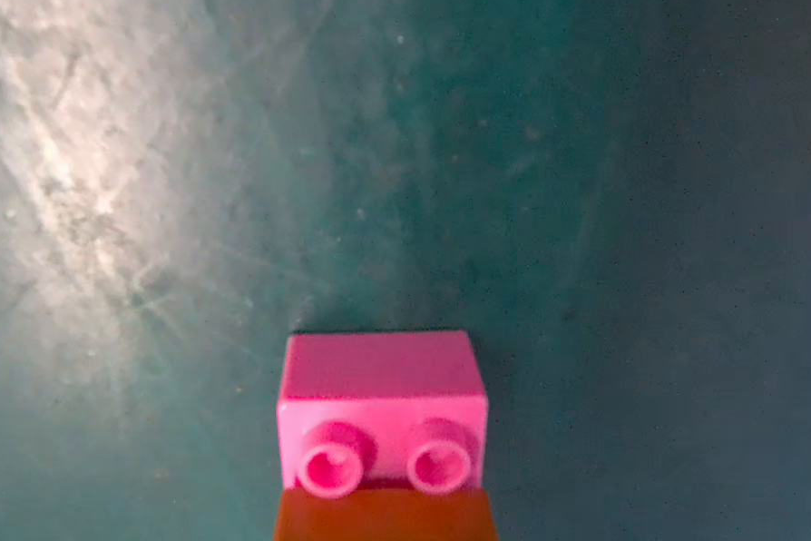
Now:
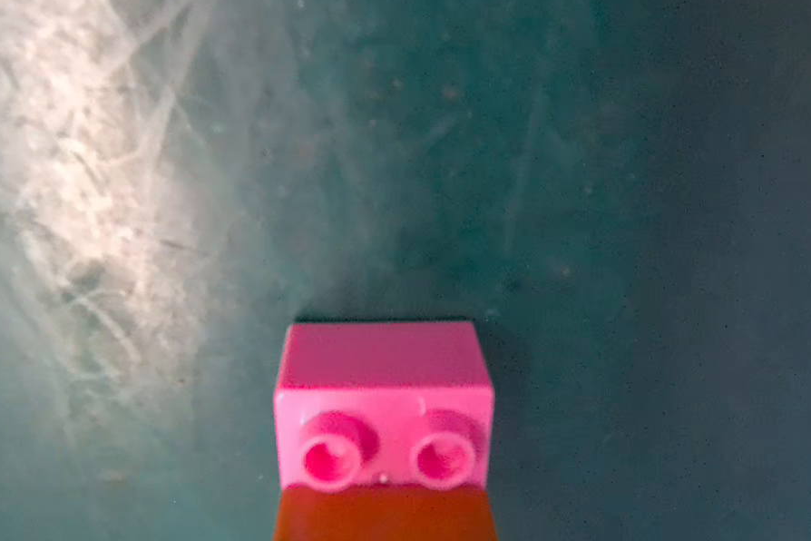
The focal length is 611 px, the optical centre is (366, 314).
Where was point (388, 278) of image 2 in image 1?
[451, 301]
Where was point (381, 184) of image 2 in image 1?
[455, 215]
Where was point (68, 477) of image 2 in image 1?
[117, 473]
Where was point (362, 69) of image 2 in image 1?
[450, 106]
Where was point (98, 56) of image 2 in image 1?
[196, 74]
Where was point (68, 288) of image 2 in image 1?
[139, 293]
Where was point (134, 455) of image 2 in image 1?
[185, 454]
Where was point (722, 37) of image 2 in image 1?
[788, 103]
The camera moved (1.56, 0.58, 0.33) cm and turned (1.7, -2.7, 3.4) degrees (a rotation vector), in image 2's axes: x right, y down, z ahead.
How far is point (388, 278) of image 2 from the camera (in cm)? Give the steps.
Same point in image 1: (451, 301)
Lens distortion: small
With the camera's turn undone = (451, 301) rotated by (-1.7, 2.7, -3.4) degrees = (480, 313)
Parallax in x = 480 − 388 = 92 px
Pixels from centre = 480 − 366 = 114 px
Depth = (focal length × move right − pixels from centre × move ahead) / parallax = (611 × 1.56 − 114 × 0.33) / 92 = (953.16 − 37.62) / 92 = 915.54 / 92 = 10.0 cm
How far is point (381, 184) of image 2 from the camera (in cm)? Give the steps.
Same point in image 1: (455, 215)
Lens distortion: small, but non-square pixels can throw off triangulation
Depth by eye ≈ 9.4 cm
